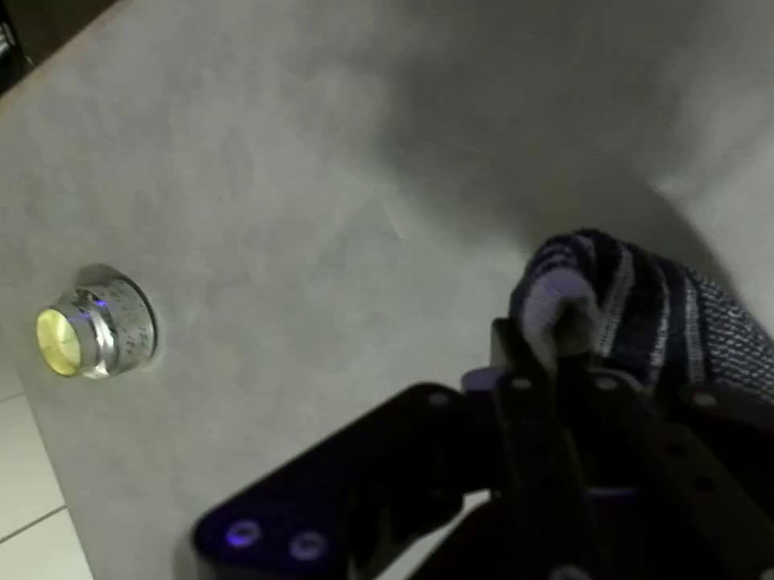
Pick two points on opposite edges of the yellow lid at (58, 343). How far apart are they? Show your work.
Actual size: about 5.5 cm
Edge pixels: (47, 308), (69, 376)
Apparent size = sqrt((69 - 47)^2 + (376 - 308)^2) = 71 px
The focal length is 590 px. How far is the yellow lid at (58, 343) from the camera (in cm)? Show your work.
Distance = focal length * actual size / apparent size = 590 * 5.5 / 71 = 45.7 cm
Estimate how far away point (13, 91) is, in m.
0.510
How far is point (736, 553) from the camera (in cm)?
7.3
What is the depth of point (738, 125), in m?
0.273
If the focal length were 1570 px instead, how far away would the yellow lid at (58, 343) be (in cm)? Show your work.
Distance = focal length * actual size / apparent size = 1570 * 5.5 / 71 = 121.6 cm
